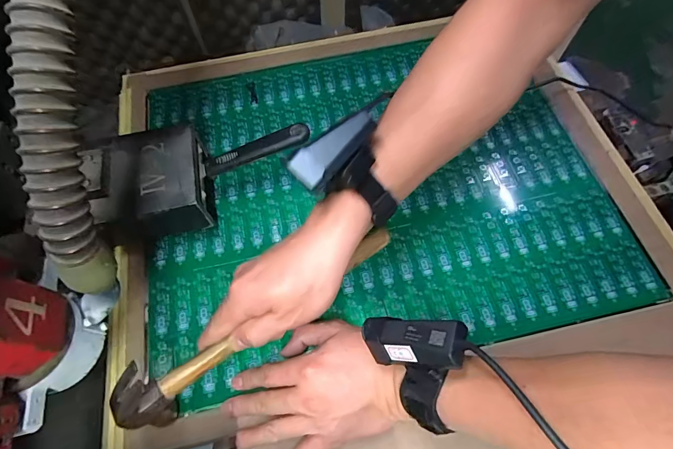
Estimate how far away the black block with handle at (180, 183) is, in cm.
39.8
